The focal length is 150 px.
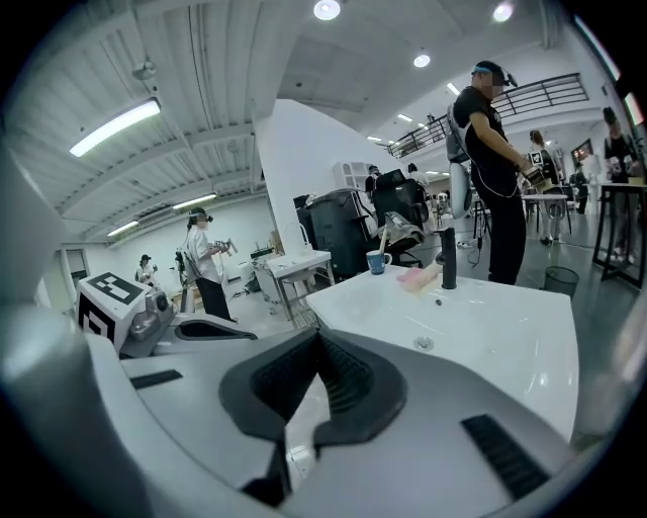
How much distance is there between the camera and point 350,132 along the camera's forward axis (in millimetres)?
3121

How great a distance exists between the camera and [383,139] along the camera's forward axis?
6.787m

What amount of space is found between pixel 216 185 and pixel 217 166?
0.640 meters

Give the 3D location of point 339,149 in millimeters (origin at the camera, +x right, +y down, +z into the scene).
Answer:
(360, -2322, 2954)

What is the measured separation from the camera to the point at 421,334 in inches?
11.00

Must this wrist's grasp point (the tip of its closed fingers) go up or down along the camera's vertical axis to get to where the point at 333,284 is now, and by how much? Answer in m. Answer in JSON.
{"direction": "down", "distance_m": 0.201}

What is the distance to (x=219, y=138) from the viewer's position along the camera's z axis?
164.9 centimetres

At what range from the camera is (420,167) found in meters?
5.117

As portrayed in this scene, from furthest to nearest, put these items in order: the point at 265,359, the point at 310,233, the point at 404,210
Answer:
the point at 310,233, the point at 404,210, the point at 265,359

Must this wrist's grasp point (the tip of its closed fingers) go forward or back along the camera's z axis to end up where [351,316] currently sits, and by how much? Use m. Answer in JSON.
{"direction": "forward", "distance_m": 0.317}

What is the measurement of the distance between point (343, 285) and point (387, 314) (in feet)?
0.834

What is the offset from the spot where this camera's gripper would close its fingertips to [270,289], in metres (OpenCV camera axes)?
(-0.711, 0.424, 1.905)

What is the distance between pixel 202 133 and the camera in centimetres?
152.2

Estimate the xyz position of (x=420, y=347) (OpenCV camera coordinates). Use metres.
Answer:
(0.196, 0.187, 0.250)

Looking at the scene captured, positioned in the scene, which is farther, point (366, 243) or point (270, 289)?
point (270, 289)

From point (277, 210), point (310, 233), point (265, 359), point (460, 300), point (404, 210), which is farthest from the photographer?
point (310, 233)

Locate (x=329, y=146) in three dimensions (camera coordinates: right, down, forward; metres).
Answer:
(0.134, -2.309, 2.840)

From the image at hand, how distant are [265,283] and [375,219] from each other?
5.472 ft

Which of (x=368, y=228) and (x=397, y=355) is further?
(x=368, y=228)

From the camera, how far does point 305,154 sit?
8.493ft

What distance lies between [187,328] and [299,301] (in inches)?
83.34

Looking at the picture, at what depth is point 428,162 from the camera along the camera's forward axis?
4.721 m

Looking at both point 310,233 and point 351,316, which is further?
point 310,233

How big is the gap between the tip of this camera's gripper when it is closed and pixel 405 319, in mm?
336

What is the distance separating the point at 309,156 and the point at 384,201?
1.886 m

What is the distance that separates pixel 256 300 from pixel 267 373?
2.994 m

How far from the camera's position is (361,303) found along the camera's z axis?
473mm
